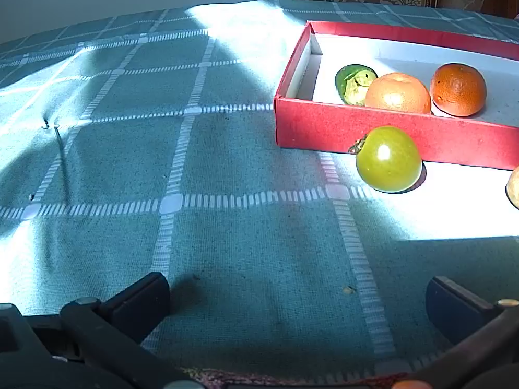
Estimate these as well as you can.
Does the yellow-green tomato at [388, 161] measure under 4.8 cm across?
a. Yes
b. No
a
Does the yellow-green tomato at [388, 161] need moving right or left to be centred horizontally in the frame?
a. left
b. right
a
